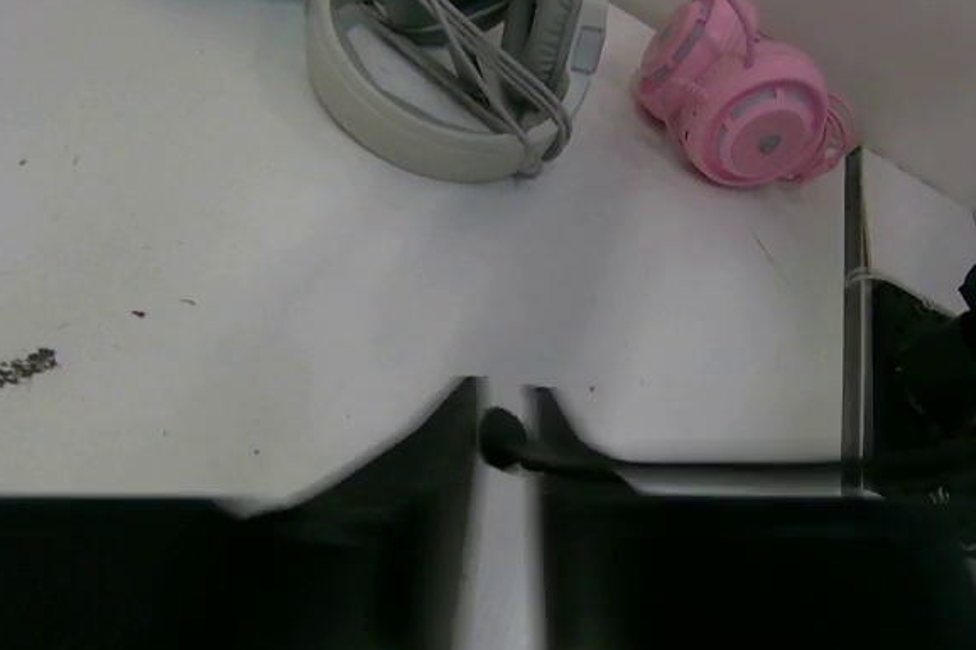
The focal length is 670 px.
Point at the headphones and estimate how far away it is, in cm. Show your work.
Pixel: (745, 102)
Edges: (672, 134), (767, 39)
Size in pixels = √((767 − 672)² + (134 − 39)²) = 134 px
Real size ≈ 9.0 cm
Distance = focal length × real size ÷ size in pixels = 670 × 9.0 ÷ 134 = 45.0 cm
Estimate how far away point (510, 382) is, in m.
0.342
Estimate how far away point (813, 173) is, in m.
0.512
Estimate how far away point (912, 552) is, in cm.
3.3
